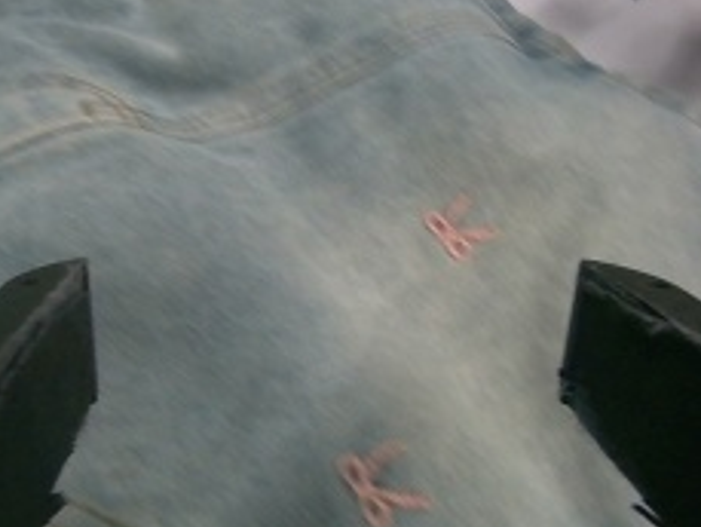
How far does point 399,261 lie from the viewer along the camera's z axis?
0.598 ft

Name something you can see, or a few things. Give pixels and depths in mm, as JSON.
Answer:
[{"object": "denim", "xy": [267, 197], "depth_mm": 182}]

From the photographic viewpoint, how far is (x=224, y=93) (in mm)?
201

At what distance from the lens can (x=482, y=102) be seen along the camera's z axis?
0.21 m

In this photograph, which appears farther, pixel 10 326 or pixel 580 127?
pixel 580 127

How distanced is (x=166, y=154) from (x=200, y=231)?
28 mm

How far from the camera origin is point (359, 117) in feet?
0.66

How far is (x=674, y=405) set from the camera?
8.2cm

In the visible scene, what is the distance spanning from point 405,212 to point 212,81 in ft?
0.24

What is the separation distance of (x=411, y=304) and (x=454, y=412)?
3.0 centimetres

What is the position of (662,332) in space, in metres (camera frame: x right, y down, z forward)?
(0.037, 0.008, 0.083)

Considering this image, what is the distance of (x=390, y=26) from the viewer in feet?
0.70

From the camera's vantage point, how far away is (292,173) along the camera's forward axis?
7.62 inches

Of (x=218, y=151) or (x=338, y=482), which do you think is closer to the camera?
(x=338, y=482)

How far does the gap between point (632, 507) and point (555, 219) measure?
3.03 inches

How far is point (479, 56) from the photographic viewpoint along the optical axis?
0.21 m

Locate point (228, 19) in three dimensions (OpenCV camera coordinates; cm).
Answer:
(-3.9, -7.7, 20.7)

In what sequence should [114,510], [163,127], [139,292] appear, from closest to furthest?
[114,510] → [139,292] → [163,127]
